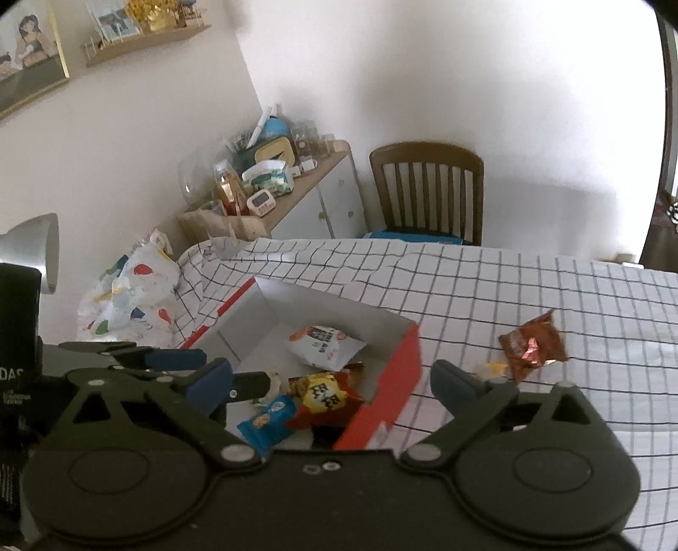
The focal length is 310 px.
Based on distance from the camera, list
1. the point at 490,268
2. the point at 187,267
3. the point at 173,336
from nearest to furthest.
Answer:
the point at 490,268
the point at 173,336
the point at 187,267

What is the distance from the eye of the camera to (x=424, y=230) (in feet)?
3.950

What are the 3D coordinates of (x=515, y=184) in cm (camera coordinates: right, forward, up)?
(66.4, 96.3, 37.9)

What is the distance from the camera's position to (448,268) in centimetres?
52.9

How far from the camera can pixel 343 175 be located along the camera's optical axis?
1.113 meters

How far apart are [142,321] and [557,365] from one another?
2.221ft

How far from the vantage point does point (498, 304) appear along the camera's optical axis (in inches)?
17.30

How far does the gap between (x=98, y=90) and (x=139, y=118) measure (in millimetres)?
169

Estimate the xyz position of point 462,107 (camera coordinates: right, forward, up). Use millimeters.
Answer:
(437, 867, 606)

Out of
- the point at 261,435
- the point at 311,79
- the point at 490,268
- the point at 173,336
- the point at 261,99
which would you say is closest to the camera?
the point at 261,435

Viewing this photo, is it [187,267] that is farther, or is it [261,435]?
[187,267]

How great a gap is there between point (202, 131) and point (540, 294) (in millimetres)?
1069

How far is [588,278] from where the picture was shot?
41.2cm

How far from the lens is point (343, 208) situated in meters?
1.124

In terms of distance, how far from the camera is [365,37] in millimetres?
813

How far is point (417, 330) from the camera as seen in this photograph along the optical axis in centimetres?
33.0

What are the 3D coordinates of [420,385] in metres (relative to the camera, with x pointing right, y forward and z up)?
(0.113, 0.382, -0.124)

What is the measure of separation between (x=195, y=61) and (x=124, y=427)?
3.939 ft

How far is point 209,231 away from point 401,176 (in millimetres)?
748

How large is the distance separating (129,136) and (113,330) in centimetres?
58.2

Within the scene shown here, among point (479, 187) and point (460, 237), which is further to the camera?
point (460, 237)

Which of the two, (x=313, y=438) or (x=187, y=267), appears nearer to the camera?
(x=313, y=438)

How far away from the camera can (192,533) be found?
3.4 centimetres
